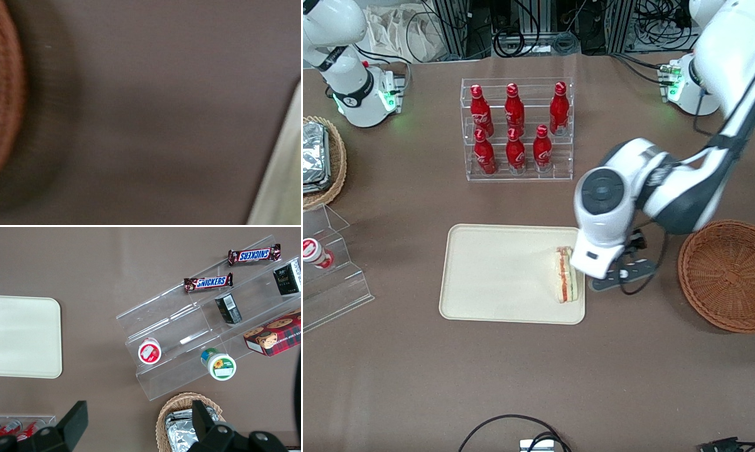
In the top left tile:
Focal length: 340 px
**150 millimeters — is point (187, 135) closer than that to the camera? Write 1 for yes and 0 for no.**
0

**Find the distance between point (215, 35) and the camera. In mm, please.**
roughly 323 millimeters

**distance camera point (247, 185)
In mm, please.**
roughly 328 millimeters

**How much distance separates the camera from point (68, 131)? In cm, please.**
roughly 37.3 centimeters

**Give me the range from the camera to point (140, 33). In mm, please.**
roughly 343 millimeters

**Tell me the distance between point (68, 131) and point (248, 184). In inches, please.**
roughly 7.7 inches

